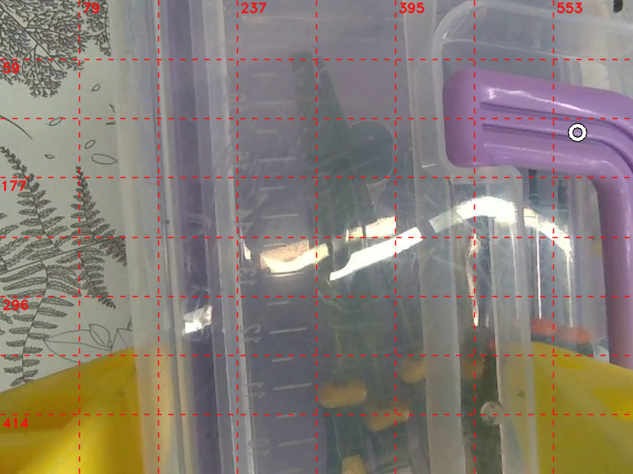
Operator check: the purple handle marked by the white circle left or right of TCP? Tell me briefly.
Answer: Right!
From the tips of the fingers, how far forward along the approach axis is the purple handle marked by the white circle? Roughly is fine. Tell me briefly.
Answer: It's 42 millimetres.
